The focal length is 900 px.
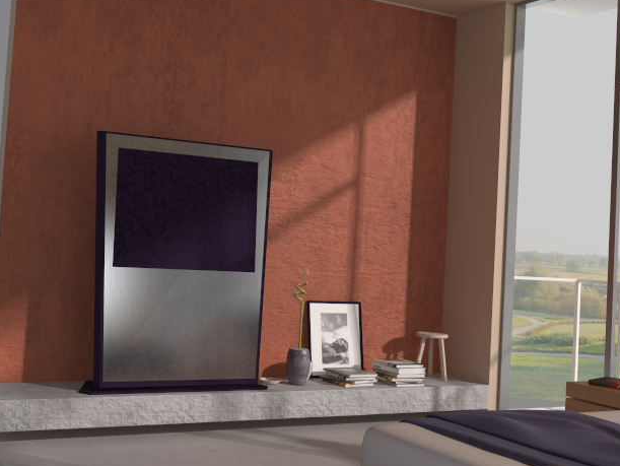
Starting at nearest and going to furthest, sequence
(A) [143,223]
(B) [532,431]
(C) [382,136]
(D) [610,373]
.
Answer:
(B) [532,431] → (A) [143,223] → (D) [610,373] → (C) [382,136]

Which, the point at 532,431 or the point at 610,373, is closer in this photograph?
the point at 532,431

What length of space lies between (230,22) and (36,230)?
1988mm

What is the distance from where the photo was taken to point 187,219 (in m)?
5.71

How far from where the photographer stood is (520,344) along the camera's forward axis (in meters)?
23.2

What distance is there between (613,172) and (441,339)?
1796 mm

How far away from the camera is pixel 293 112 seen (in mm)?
6564

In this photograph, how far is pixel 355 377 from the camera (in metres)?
6.26

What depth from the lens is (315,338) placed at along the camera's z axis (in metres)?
6.62

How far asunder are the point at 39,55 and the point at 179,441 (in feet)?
8.41

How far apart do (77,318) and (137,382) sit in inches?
25.2

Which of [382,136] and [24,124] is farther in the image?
[382,136]

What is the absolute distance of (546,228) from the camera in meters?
23.2

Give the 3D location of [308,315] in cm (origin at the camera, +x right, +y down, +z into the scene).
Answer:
(-1, 60, 661)

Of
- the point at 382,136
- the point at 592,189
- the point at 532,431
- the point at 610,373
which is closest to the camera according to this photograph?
the point at 532,431

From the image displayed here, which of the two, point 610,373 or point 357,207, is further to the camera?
point 357,207

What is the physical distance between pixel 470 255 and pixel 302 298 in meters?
1.39

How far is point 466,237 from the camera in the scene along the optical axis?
23.2 feet

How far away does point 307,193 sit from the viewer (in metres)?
6.63

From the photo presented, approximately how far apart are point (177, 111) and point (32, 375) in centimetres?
196

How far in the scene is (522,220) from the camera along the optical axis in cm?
2327

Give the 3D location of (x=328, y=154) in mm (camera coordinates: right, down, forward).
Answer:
(136, -585, 6715)

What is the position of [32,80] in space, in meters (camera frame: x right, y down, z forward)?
(-1.76, -0.96, 5.62)
